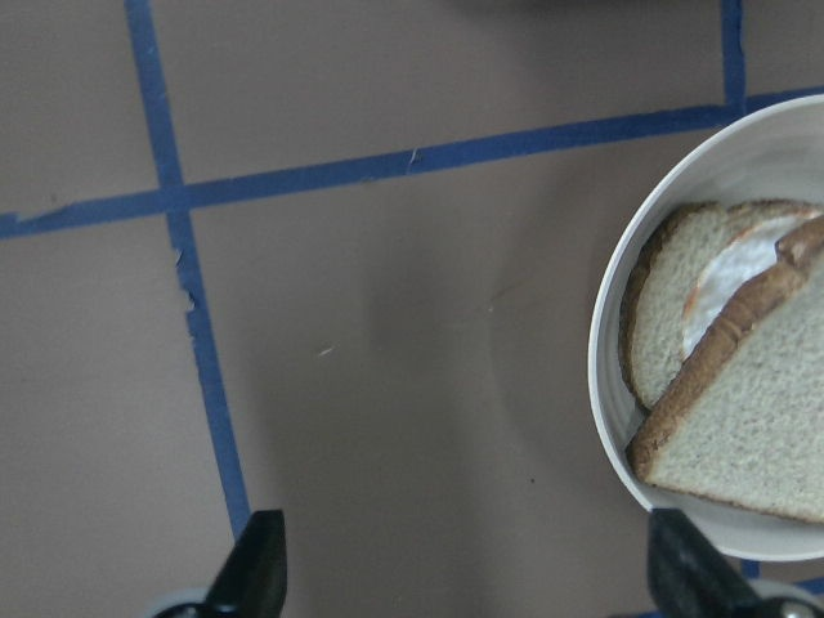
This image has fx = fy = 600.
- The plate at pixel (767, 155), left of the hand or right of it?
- From what I can see, right.
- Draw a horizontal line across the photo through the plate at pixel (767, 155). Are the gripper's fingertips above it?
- No.
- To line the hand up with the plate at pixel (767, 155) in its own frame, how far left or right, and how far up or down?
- The gripper should go 0.135 m to the right and 0.113 m up.
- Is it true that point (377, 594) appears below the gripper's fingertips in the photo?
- Yes.
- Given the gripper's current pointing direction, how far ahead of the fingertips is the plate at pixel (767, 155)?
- Looks like 0.100 m.
